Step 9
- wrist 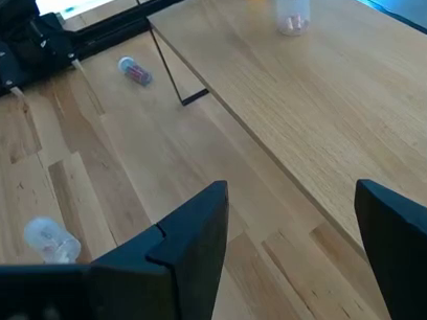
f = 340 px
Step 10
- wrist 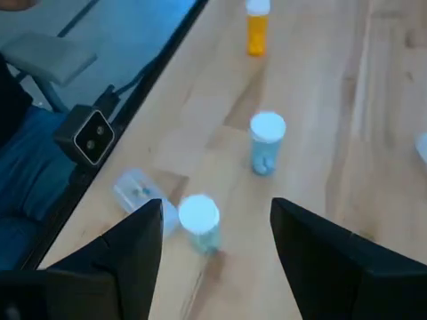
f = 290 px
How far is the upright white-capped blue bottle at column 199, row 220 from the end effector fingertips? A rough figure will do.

9 centimetres.

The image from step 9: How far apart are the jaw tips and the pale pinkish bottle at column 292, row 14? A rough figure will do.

26 centimetres.

